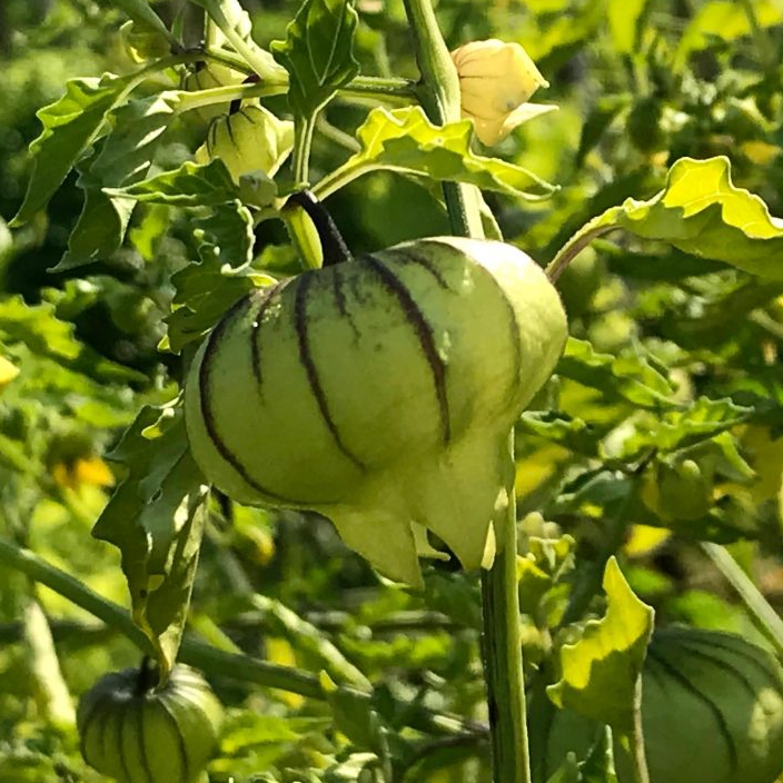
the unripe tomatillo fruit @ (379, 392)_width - 45 millimeters
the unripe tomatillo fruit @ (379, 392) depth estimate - 238 millimeters
